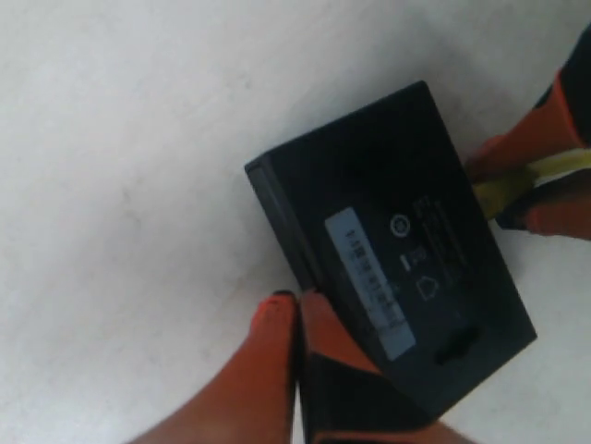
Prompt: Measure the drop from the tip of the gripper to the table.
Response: Roughly 2.3 centimetres

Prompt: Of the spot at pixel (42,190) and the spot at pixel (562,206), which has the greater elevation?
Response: The spot at pixel (562,206)

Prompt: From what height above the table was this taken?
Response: Roughly 14.1 centimetres

